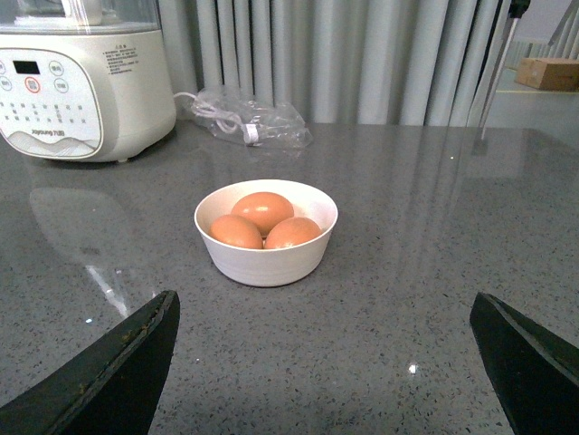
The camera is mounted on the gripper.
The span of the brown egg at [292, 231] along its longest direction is 1.7 inches.
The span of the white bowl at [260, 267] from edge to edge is 4.1 inches.
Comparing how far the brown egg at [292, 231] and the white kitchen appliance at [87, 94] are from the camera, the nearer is the brown egg.
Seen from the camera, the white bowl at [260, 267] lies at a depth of 10.6 inches.
